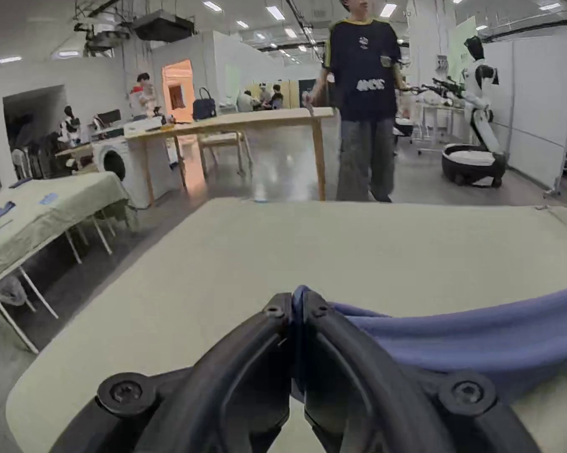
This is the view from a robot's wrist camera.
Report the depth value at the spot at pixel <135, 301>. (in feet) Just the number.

1.8

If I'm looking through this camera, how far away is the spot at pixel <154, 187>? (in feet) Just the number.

7.1

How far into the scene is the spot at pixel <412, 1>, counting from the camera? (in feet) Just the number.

10.0

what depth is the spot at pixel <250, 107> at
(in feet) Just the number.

18.3

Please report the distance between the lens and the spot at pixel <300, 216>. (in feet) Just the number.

2.8

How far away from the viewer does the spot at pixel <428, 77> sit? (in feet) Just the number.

12.6

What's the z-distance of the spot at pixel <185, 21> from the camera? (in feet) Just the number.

14.5

